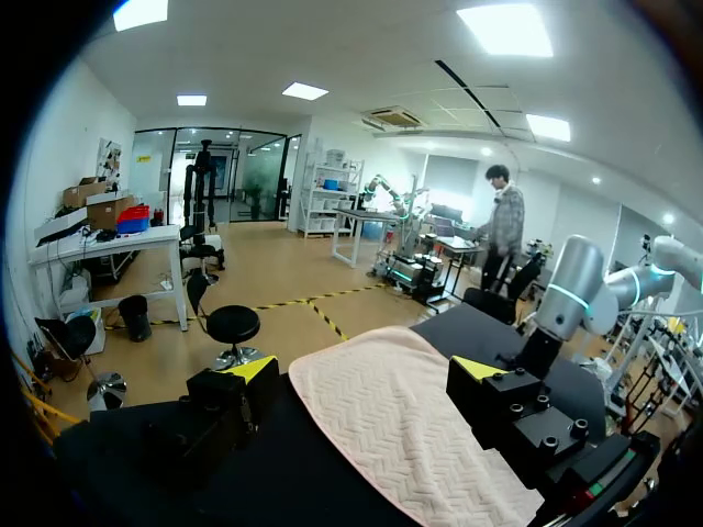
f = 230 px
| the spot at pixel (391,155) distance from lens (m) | 5.05 |
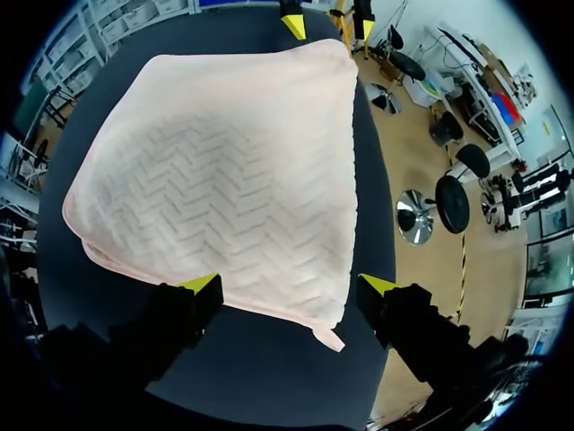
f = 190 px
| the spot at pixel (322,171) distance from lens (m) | 0.18 |
